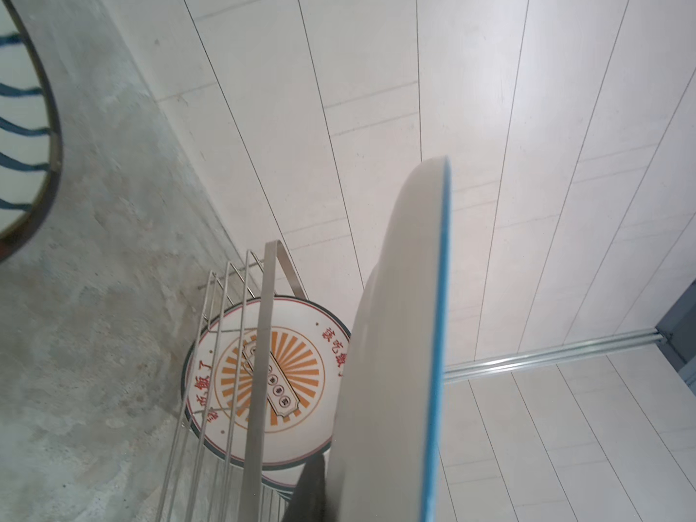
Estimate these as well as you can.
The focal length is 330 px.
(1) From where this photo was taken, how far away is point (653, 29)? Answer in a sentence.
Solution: Looking through the camera, point (653, 29) is about 0.441 metres away.
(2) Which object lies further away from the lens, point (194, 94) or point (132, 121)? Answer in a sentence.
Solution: Comparing point (194, 94) with point (132, 121), the object at greater depth is point (194, 94).
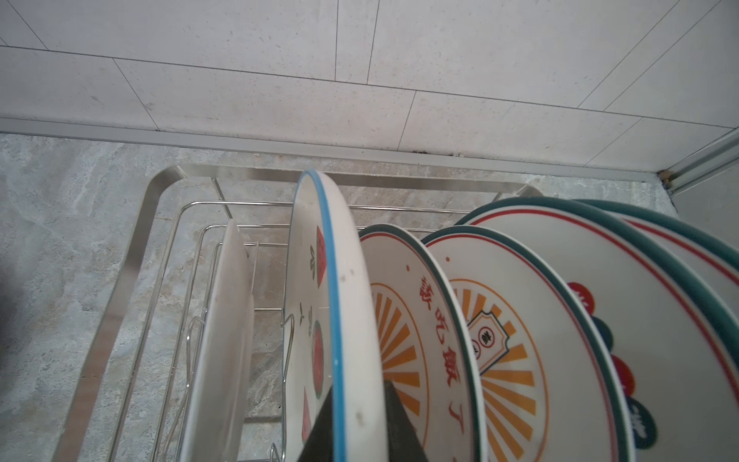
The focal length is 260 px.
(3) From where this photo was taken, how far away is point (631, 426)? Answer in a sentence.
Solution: Looking through the camera, point (631, 426) is about 0.109 metres away.
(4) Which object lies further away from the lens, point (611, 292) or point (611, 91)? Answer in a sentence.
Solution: Comparing point (611, 292) with point (611, 91), the object at greater depth is point (611, 91).
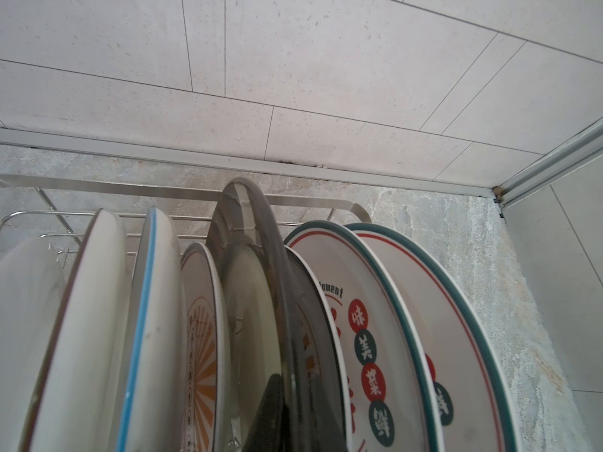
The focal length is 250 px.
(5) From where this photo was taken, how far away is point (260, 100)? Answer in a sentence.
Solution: Looking through the camera, point (260, 100) is about 0.324 metres away.
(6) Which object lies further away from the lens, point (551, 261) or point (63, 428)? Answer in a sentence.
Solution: Comparing point (551, 261) with point (63, 428), the object at greater depth is point (551, 261).
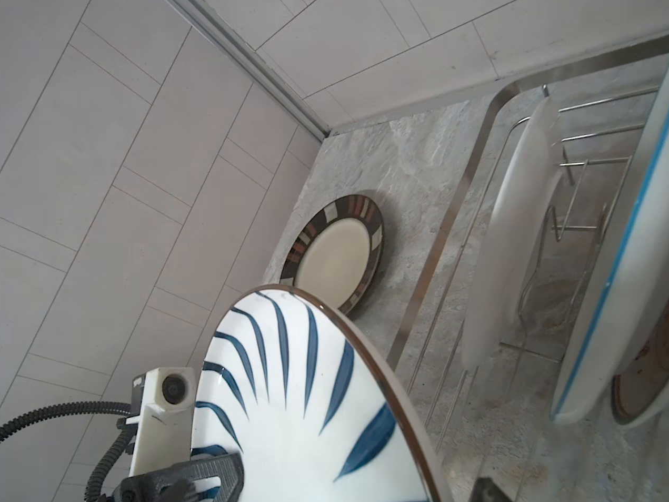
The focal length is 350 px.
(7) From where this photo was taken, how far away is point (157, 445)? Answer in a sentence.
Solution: Looking through the camera, point (157, 445) is about 0.244 metres away.
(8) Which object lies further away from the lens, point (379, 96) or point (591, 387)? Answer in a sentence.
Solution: Comparing point (379, 96) with point (591, 387), the object at greater depth is point (379, 96).
